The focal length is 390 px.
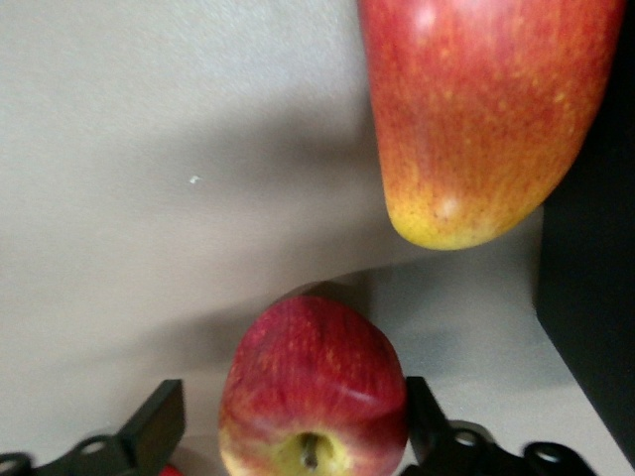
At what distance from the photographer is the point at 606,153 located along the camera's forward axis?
103 mm

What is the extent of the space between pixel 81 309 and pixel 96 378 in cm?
4.2

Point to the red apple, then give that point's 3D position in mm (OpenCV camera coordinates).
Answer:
(313, 389), at (-2, 45, 118)

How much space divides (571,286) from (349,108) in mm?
102

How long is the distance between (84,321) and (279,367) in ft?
0.37

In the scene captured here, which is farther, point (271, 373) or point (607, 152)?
point (271, 373)

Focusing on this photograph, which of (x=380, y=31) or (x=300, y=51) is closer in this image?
(x=380, y=31)

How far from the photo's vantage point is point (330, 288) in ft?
0.56

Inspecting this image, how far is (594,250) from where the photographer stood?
0.12 m

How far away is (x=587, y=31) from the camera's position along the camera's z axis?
0.08 m

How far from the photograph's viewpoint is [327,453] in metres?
0.13

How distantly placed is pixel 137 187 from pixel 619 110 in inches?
6.29

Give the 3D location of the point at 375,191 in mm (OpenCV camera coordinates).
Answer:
(22, -20, 153)

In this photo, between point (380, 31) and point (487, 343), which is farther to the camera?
point (487, 343)

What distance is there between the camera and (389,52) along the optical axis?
9.4 centimetres

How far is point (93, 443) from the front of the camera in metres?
0.10

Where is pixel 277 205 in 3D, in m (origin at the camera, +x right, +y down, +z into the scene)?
(-0.018, -0.015, 0.156)

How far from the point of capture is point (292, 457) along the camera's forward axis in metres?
0.13
